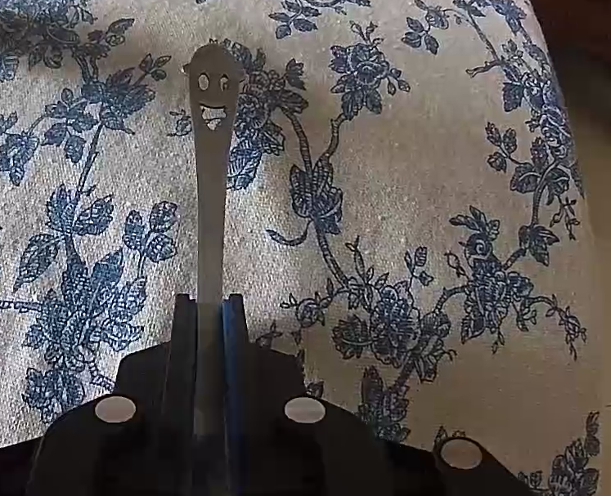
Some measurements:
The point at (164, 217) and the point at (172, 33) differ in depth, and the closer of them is the point at (164, 217).
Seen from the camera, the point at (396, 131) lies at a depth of 17 cm.
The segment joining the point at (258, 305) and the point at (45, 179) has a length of 8 cm.
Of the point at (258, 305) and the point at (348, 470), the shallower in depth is the point at (348, 470).
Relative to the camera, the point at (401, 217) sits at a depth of 16 cm.
